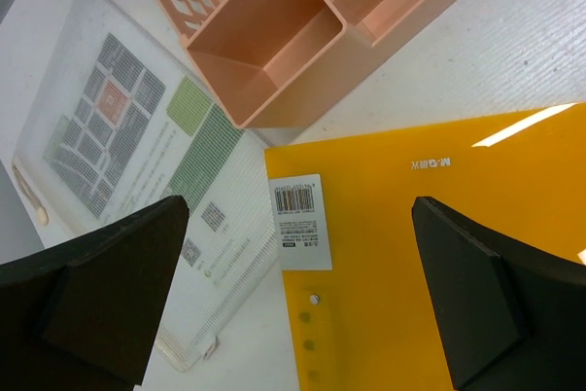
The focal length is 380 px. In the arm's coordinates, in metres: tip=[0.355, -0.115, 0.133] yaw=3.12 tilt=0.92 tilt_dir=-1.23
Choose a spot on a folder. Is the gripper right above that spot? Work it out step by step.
Folder: pixel (379, 226)
Going straight down, the gripper lands at: (380, 179)
Error right in the image: about -0.001 m
Error up in the image: about -0.032 m
Image right, in the arm's axes = (cos(yaw), sin(yaw)) = (cos(3.12), sin(3.12)) = (-1.000, 0.022)
Image up, in the arm's axes = (-sin(yaw), cos(yaw)) = (-0.022, -1.000)
Move = error right * image right + error up * image up = -0.001 * (-1.000, 0.022) + (-0.032) * (-0.022, -1.000) = (0.002, 0.032) m
Target = tip + move = (0.355, -0.115) + (0.002, 0.032) = (0.357, -0.083) m
Distance to move = sqrt(0.002^2 + 0.032^2) = 0.032 m
Lined up (within 0.02 m)? 0.032 >= 0.02, so no
